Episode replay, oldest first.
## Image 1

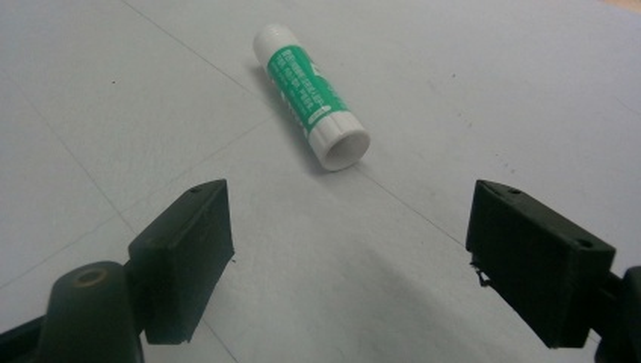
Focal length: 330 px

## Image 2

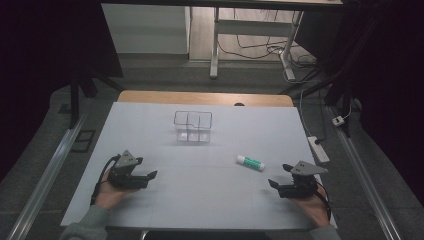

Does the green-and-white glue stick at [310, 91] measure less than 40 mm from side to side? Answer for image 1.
yes
